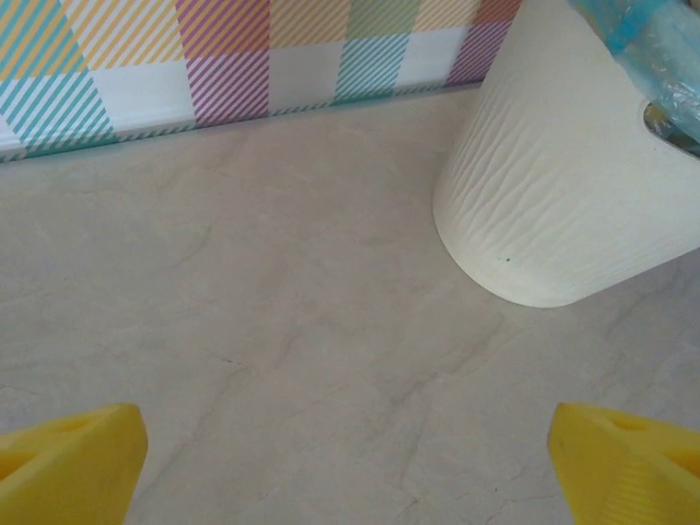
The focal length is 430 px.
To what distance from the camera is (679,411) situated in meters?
0.438

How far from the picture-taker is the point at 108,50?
38.9 cm

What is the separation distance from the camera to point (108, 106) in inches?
17.24

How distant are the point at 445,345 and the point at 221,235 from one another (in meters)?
0.250

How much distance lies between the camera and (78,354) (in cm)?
36.2

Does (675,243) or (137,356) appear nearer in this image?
(675,243)

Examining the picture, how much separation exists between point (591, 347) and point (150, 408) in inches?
17.17

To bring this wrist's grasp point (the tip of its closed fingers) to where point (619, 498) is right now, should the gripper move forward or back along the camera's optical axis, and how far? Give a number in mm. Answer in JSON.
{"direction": "back", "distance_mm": 21}

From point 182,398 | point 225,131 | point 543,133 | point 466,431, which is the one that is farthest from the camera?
point 225,131

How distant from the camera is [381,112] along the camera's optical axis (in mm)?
551

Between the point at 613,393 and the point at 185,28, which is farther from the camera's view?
the point at 613,393

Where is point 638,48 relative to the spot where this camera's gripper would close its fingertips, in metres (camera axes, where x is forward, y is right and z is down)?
(0.123, 0.149, -0.144)

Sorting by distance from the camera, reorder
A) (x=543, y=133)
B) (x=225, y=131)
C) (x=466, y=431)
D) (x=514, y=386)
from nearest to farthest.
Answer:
(x=543, y=133)
(x=466, y=431)
(x=514, y=386)
(x=225, y=131)

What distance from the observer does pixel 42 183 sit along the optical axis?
425mm

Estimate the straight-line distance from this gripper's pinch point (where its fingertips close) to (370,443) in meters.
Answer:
0.305

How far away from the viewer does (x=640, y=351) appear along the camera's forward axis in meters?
0.461

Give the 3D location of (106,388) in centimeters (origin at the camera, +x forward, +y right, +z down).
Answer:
(35.4, -19.7, 10.4)

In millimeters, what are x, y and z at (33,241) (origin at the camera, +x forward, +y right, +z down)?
(398, -290, -21)

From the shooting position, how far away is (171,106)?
467mm

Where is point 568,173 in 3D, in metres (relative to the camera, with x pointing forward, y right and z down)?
(0.298, 0.157, -0.063)

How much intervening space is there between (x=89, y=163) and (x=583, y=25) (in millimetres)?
451

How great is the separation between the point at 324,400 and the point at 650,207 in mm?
289

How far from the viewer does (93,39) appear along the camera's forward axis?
37.6 centimetres

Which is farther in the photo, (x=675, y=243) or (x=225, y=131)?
(x=225, y=131)

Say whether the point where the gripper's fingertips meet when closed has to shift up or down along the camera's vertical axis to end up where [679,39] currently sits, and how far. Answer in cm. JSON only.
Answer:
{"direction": "up", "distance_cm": 14.2}

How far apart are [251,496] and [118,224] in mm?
280

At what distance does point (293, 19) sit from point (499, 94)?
23.0 cm
